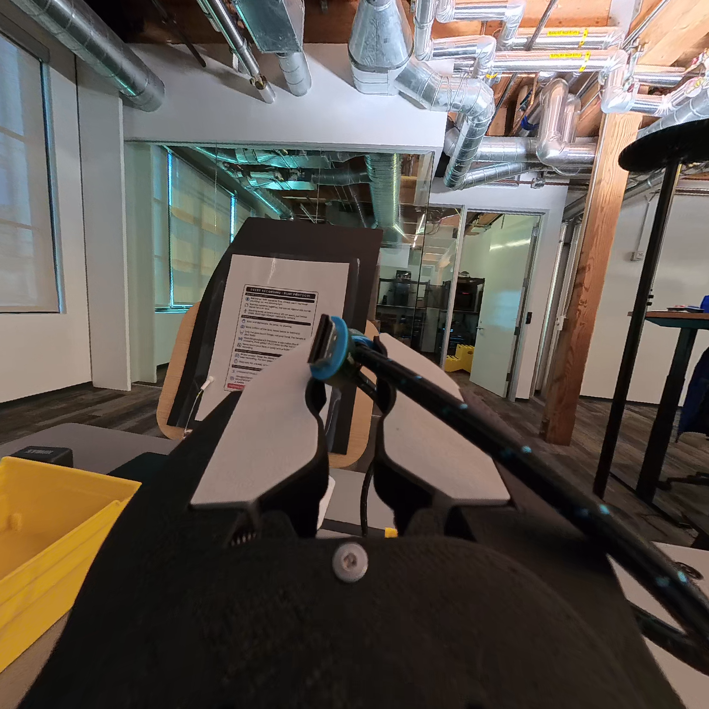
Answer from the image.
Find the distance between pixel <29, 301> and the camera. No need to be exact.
roughly 252 cm
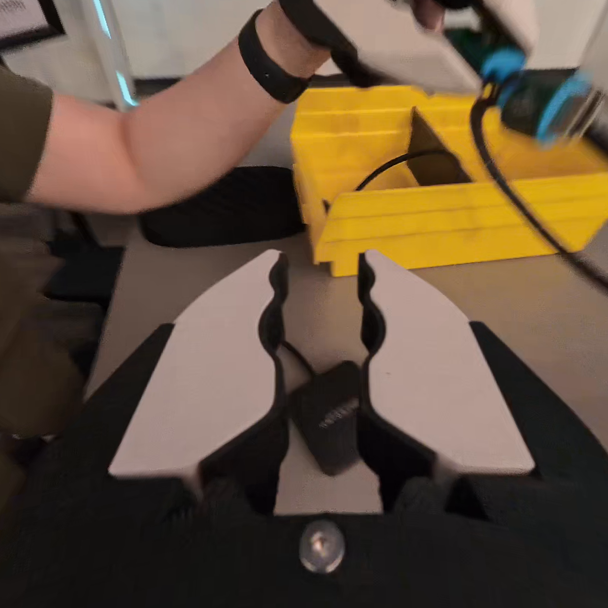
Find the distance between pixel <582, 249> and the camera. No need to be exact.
roughly 38 cm
